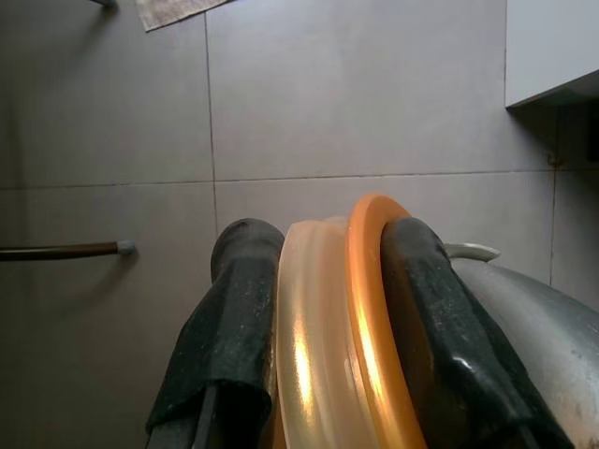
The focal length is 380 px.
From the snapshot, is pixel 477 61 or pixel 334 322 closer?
pixel 334 322

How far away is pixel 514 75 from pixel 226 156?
1.601ft

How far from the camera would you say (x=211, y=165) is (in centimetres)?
66.2

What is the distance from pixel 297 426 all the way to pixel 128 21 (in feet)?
2.539

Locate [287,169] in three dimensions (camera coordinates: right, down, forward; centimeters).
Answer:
(-3.0, -9.7, 65.5)

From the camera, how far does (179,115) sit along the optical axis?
65.9 centimetres

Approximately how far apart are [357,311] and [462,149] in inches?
25.29

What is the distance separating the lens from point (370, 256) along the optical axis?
0.076m

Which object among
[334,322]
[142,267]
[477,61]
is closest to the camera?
[334,322]

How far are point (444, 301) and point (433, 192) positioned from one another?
0.622 metres

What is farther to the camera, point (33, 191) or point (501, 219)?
point (33, 191)

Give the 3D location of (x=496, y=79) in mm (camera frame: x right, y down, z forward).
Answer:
(319, -244, 623)

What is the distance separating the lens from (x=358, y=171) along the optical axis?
649 millimetres

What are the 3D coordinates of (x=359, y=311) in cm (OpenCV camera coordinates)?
(1.0, 1.5, 6.7)

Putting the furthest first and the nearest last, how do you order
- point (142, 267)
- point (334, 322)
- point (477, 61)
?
point (142, 267)
point (477, 61)
point (334, 322)

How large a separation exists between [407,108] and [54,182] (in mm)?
699

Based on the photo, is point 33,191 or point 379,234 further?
point 33,191

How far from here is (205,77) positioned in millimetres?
646

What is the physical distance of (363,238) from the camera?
79 mm

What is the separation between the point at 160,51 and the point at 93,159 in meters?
0.246

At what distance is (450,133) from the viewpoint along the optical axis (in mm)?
635

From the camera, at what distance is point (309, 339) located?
67 mm

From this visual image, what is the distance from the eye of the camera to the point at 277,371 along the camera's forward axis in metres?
0.064
